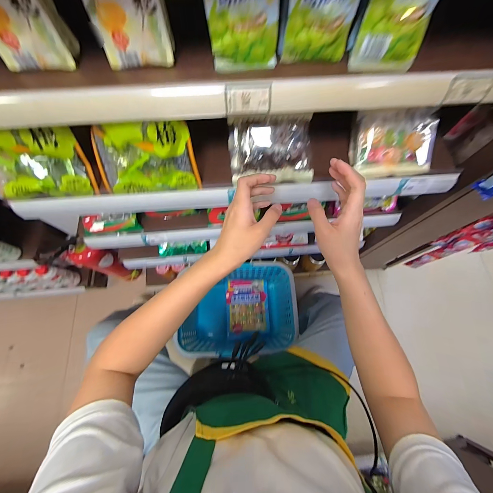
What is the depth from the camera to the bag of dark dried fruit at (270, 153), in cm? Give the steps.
Edges: (228, 147), (309, 147)
Physical span across the line of sight ~ 15.1 cm
Span in pixels = 309 - 228 = 81 px
Focal length ~ 240 px
Distance from the camera = focal length * physical span / span in pixels = 240 * 15.1 / 81 = 44.7 cm
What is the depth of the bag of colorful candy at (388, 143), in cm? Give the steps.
Edges: (349, 143), (434, 143)
Physical span across the line of sight ~ 16.7 cm
Span in pixels = 434 - 349 = 85 px
Distance from the camera = focal length * physical span / span in pixels = 240 * 16.7 / 85 = 47.2 cm
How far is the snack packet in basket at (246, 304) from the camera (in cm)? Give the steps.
Edges: (239, 279), (239, 335)
Physical span across the line of sight ~ 22.3 cm
Span in pixels = 335 - 279 = 56 px
Distance from the camera = focal length * physical span / span in pixels = 240 * 22.3 / 56 = 95.6 cm
